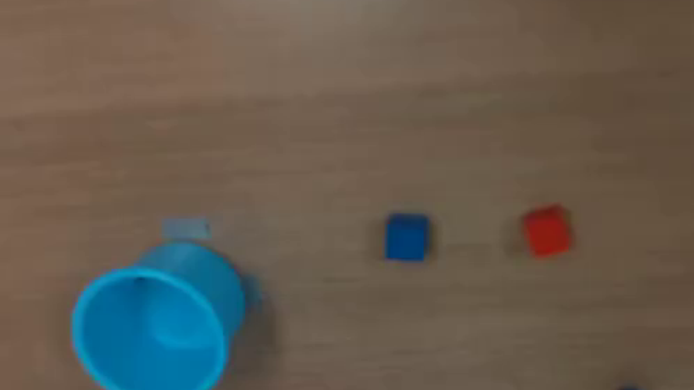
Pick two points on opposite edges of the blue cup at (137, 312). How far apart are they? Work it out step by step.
True span: about 9.6 cm
Edge pixels: (82, 291), (228, 348)
Span in the image = sqrt((228 - 82)^2 + (348 - 291)^2) = 157 px
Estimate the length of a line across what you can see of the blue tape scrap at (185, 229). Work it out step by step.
True span: about 3.2 cm
Edge pixels: (163, 229), (209, 229)
Span in the image = 209 - 163 = 46 px
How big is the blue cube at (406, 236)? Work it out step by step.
True span: about 3.2 cm
Edge pixels: (405, 259), (408, 214)
Span in the image = sqrt((408 - 405)^2 + (259 - 214)^2) = 45 px
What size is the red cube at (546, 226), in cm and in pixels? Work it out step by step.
True span: about 3.3 cm
Edge pixels: (542, 208), (553, 254)
Span in the image = sqrt((553 - 542)^2 + (254 - 208)^2) = 47 px
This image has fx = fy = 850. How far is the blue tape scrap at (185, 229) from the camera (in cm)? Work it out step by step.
Depth = focal length * true span / span in the image = 850 * 3.2 / 46 = 59.1 cm
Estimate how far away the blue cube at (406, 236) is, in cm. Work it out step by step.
Depth = focal length * true span / span in the image = 850 * 3.2 / 45 = 60.4 cm
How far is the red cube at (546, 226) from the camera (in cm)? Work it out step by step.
Depth = focal length * true span / span in the image = 850 * 3.3 / 47 = 59.7 cm
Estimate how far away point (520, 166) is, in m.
0.564
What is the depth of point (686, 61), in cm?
53.4
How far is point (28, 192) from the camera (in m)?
0.596
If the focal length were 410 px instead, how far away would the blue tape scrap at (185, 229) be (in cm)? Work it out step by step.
Depth = focal length * true span / span in the image = 410 * 3.2 / 46 = 28.5 cm
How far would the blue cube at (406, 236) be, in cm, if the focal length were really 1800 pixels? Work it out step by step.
Depth = focal length * true span / span in the image = 1800 * 3.2 / 45 = 128.0 cm
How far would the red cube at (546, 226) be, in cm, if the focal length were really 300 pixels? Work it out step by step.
Depth = focal length * true span / span in the image = 300 * 3.3 / 47 = 21.1 cm
